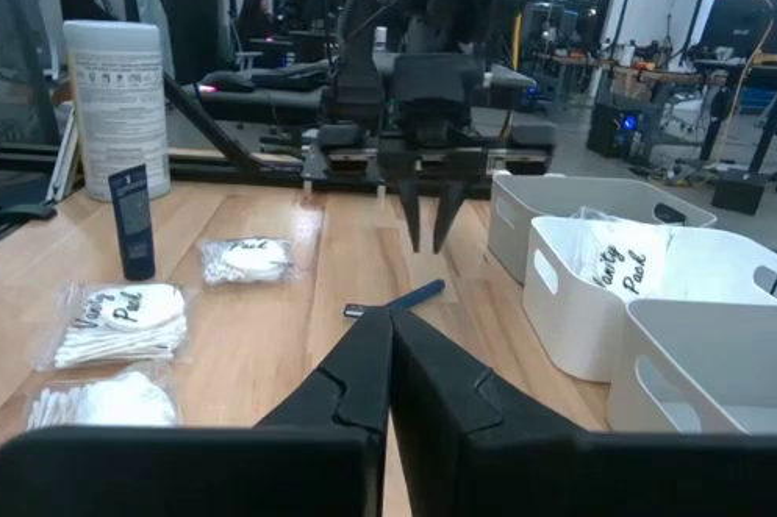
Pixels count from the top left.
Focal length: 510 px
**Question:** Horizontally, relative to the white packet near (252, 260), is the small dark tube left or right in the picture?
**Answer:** left

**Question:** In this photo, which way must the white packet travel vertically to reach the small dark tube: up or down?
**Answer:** up

